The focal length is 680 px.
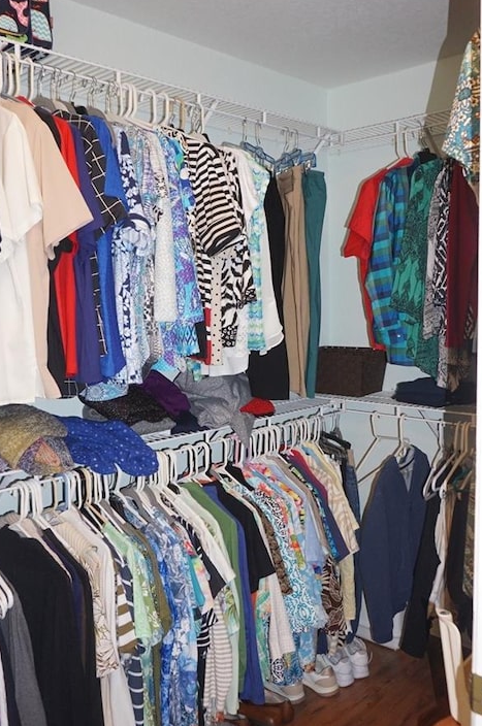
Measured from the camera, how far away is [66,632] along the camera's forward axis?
1741mm

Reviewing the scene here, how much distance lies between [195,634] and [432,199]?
170cm

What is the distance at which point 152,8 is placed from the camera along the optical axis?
235 centimetres

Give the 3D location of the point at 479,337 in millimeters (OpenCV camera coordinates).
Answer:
(295, -31, 838)

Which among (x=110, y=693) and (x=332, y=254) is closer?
(x=110, y=693)

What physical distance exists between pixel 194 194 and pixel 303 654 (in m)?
1.71

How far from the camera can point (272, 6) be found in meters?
2.32

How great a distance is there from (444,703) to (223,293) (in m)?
1.81

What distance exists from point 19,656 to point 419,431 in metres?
1.96

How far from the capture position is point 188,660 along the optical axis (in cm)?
206

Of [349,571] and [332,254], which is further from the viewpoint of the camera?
[332,254]

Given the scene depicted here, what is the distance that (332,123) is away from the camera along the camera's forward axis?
329 cm

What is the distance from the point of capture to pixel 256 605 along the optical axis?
7.75ft

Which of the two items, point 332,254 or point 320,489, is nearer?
point 320,489

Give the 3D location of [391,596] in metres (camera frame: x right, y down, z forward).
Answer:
(0.63, 0.97, 2.81)

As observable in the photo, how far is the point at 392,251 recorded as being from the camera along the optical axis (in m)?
2.71

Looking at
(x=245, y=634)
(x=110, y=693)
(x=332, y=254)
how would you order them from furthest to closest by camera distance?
(x=332, y=254) > (x=245, y=634) > (x=110, y=693)

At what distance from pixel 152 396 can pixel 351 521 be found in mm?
949

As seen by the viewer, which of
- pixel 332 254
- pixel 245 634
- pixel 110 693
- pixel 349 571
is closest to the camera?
pixel 110 693

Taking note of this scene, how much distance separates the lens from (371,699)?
2681 millimetres

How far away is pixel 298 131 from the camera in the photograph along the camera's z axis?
9.93ft

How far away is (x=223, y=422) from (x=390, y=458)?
2.76 feet

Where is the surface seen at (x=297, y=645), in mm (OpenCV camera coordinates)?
(211, 1048, 2519)
